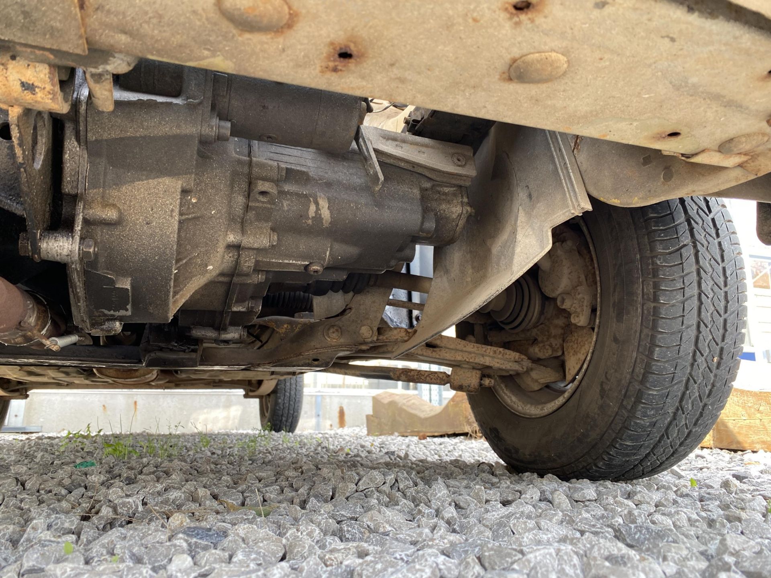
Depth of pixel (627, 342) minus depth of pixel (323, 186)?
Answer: 15.3 cm
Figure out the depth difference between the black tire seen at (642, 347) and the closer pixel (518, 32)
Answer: 47.5 cm
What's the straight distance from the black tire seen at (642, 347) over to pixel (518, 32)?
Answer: 65.9 cm
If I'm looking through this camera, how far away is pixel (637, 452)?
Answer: 122.5 cm
